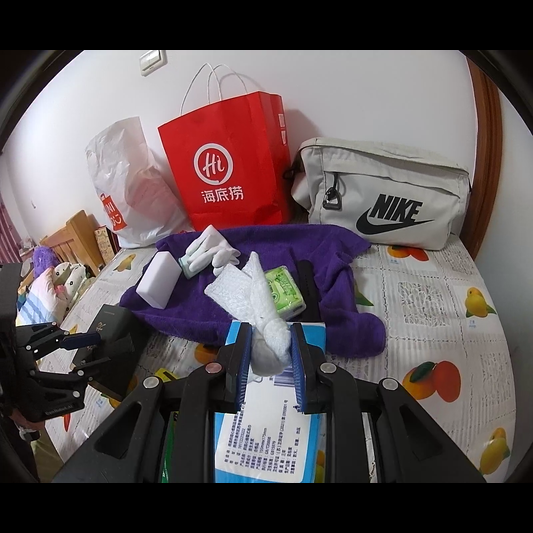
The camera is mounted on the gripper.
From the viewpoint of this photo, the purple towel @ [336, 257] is 9.6 in away.
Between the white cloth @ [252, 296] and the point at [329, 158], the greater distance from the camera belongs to the point at [329, 158].
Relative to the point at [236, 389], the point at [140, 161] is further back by 10.2 in.
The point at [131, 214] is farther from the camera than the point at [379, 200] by 3.4 in.
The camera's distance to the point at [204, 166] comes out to 13.2 in.
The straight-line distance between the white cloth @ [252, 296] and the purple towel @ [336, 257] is 6.0 in.
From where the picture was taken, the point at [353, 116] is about 11.8 in away.
